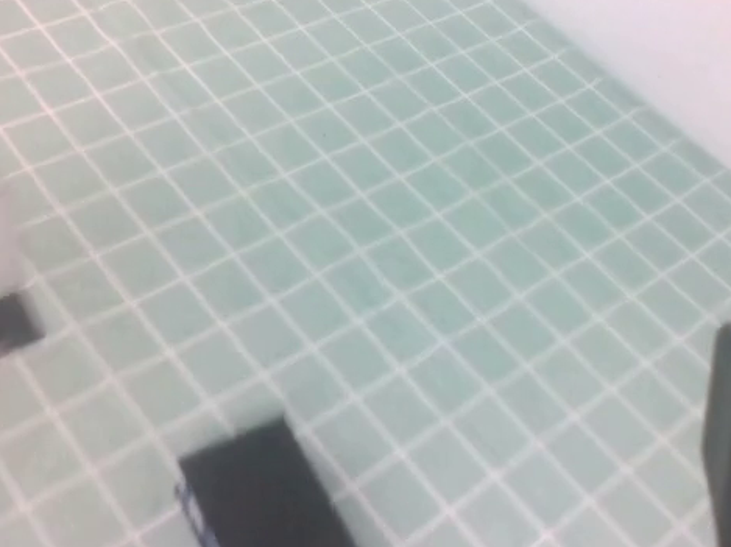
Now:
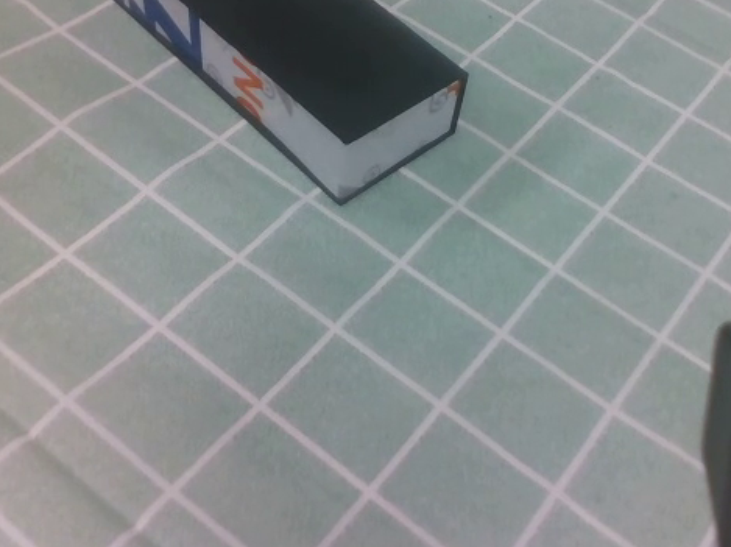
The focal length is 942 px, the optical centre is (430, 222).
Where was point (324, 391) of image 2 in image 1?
out of view
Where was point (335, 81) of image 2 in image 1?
out of view
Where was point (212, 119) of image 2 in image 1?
out of view
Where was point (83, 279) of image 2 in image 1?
out of view
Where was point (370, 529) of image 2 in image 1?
out of view
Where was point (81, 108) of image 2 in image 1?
out of view
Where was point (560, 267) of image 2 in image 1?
out of view
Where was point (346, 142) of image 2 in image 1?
out of view
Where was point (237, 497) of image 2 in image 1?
out of view
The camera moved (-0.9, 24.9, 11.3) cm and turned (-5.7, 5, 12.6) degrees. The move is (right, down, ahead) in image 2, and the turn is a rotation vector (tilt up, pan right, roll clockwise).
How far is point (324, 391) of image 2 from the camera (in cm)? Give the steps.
Same point in image 1: out of view, so can't triangulate
Depth by eye ≈ 32.9 cm
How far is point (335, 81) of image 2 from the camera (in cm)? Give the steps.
Same point in image 1: out of view, so can't triangulate
Depth by eye ≈ 37.2 cm
